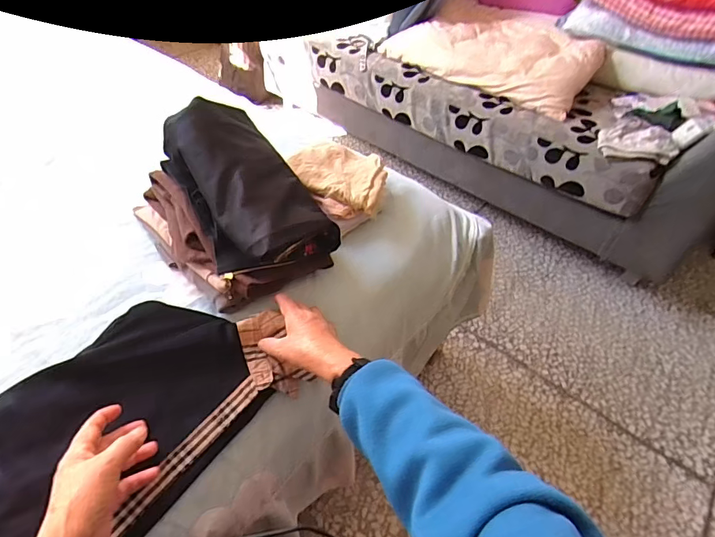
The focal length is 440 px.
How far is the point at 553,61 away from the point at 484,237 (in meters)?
0.866

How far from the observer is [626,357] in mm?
1322

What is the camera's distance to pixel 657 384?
4.140 feet

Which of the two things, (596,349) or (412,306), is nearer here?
(412,306)

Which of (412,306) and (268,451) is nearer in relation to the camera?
(268,451)

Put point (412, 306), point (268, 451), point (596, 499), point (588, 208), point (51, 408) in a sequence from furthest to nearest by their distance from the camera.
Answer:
point (588, 208), point (596, 499), point (412, 306), point (268, 451), point (51, 408)

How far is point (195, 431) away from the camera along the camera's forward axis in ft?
1.694

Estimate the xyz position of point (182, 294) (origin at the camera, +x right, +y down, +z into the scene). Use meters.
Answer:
(-0.261, 0.038, 0.652)

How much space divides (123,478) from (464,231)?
2.223ft

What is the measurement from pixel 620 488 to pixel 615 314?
1.806ft

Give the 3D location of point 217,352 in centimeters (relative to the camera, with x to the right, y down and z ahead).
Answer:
(-18.1, 10.8, 56.2)

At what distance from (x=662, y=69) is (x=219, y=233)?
1540 mm

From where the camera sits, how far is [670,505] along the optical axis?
41.30 inches

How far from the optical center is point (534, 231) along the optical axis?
160.1 cm

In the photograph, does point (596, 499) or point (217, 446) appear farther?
point (596, 499)

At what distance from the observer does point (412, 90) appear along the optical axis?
1516mm

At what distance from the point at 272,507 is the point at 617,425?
978mm

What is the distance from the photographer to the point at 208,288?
626 millimetres

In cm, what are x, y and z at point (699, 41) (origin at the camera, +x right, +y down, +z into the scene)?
(102.8, -68.2, 136.1)

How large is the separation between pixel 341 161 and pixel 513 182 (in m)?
0.904

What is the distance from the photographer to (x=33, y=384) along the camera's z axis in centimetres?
49.2

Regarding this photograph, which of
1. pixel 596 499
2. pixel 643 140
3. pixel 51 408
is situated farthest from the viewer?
pixel 643 140

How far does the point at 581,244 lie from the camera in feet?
4.961
